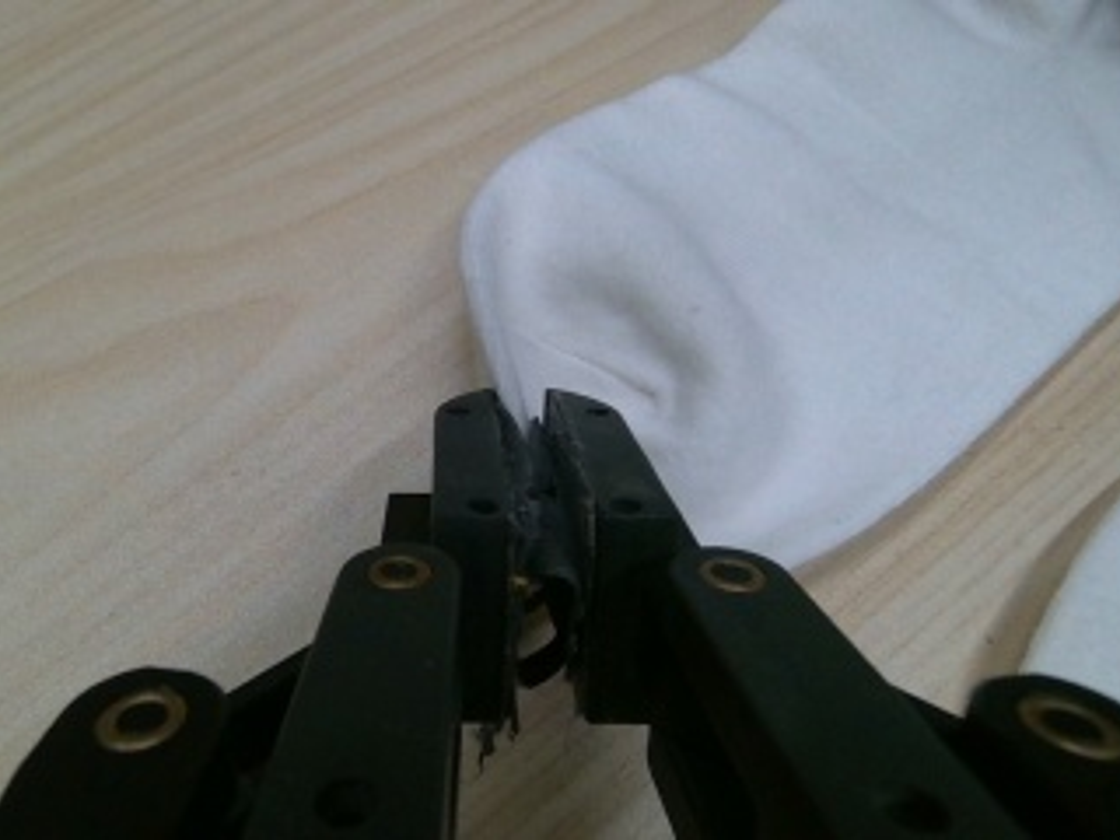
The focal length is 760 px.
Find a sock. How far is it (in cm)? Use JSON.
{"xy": [799, 253], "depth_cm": 11.7}
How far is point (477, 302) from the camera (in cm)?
11.3
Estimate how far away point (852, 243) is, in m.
0.119
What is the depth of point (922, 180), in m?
0.132
